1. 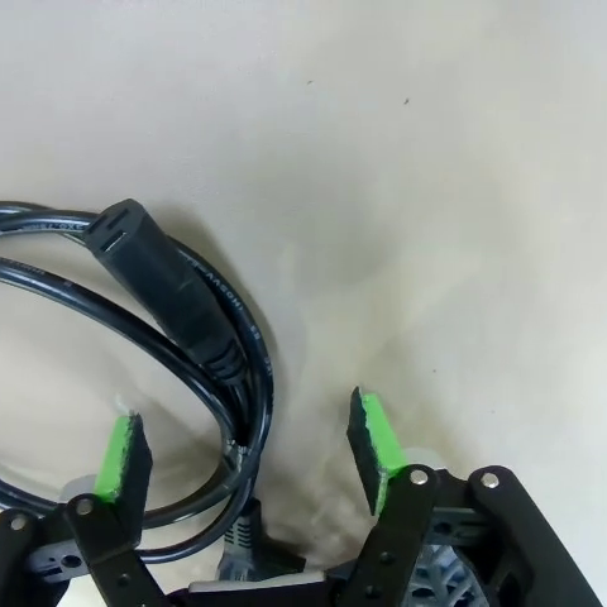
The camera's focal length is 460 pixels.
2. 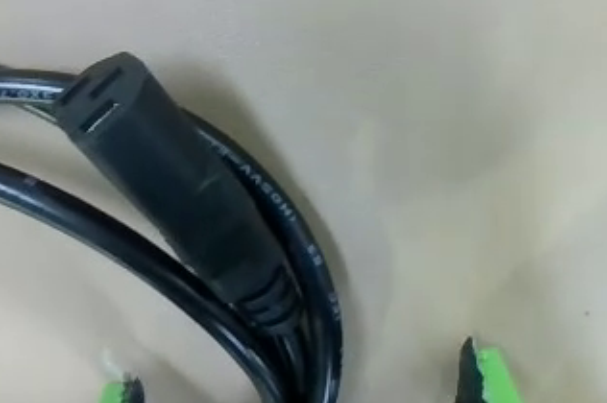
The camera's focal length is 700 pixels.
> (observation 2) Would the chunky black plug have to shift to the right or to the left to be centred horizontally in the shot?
Right.
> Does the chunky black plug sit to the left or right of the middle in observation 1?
Left.
